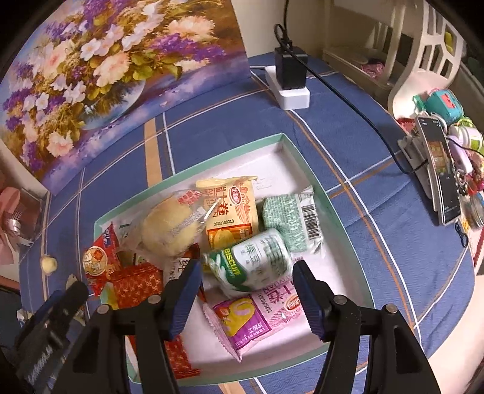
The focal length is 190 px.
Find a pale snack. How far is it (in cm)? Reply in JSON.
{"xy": [232, 222], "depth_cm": 17.2}
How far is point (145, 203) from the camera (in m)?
0.224
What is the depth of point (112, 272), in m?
0.161
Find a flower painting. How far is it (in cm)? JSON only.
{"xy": [147, 73], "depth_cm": 23.2}
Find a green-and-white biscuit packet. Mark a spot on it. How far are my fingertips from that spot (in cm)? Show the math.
Where the fingertips would meet: pixel (246, 264), depth ≈ 12.9 cm
Green-and-white biscuit packet: pixel (291, 214), depth ≈ 17.1 cm
Ahead = object depth - fingertip depth = 17.1 - 12.9 = 4.2 cm
Right of the fingertips ≈ 4.3 cm
Down from the fingertips ≈ -3.6 cm
Distance = sqrt(ahead^2 + right^2 + down^2) = sqrt(4.2^2 + 4.3^2 + (-3.6)^2) = 7.0 cm
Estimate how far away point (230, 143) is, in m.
0.252
